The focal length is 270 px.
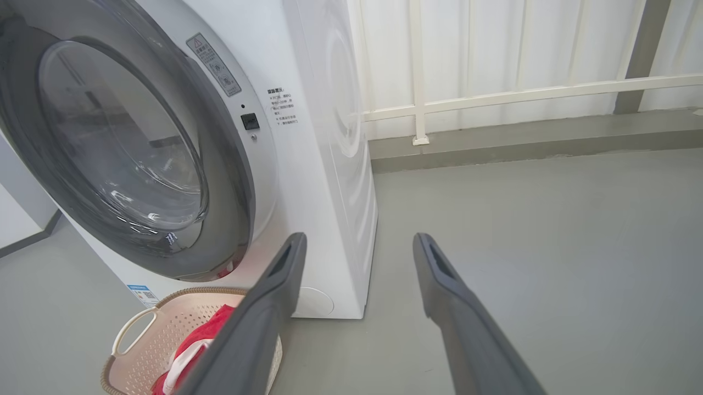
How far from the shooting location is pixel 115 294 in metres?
0.78

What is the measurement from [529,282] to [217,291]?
0.66 meters

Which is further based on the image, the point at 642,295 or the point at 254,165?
the point at 642,295

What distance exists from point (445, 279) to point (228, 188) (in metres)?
0.36

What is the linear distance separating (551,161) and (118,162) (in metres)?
1.31

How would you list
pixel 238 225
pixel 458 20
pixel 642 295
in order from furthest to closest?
pixel 458 20
pixel 642 295
pixel 238 225

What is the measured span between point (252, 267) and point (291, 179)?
224mm

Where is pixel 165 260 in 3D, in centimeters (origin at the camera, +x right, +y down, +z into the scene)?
(-33.5, 11.5, 47.4)

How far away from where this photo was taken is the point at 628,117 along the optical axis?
1.02m

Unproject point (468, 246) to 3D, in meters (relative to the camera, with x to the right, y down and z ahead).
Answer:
(0.306, 0.130, 0.699)

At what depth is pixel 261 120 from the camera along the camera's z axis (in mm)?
368

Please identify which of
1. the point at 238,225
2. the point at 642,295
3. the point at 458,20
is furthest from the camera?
the point at 458,20

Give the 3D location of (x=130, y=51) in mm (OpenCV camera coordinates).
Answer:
(-262, -172, 305)

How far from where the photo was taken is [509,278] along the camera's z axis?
586mm

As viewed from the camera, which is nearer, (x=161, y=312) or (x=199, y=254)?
(x=199, y=254)

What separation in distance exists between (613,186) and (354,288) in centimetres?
87.6

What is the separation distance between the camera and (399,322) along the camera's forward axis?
21.38 inches

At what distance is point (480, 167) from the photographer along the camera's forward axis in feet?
3.49

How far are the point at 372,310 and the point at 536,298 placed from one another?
334 mm

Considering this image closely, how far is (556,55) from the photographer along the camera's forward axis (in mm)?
931

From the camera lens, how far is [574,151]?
100.0 centimetres

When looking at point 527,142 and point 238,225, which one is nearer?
point 238,225

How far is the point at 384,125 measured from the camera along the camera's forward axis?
1.13m
